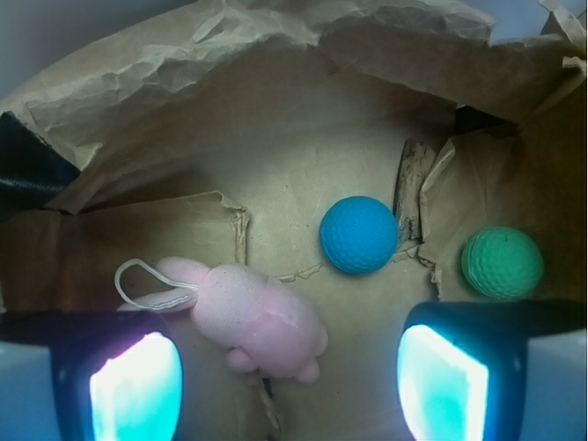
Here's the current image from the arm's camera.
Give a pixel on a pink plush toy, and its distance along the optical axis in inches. (258, 317), 5 inches
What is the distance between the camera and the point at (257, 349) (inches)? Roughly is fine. The depth at the point at (257, 349) is 5 inches.
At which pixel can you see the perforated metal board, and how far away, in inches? The camera can't see the perforated metal board from here.
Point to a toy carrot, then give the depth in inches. I can't find the toy carrot in this picture.
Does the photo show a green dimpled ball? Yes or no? yes
